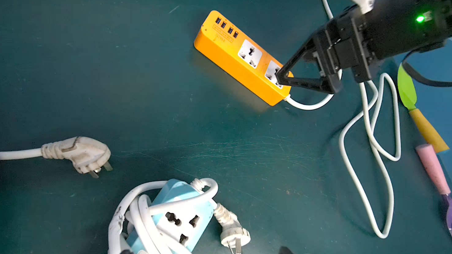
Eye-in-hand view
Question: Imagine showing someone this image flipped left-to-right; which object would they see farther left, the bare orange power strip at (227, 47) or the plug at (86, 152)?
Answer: the bare orange power strip

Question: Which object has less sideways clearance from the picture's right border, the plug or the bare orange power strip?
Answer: the bare orange power strip

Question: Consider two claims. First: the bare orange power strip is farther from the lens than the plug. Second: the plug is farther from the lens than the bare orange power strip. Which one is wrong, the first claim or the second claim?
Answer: the second claim

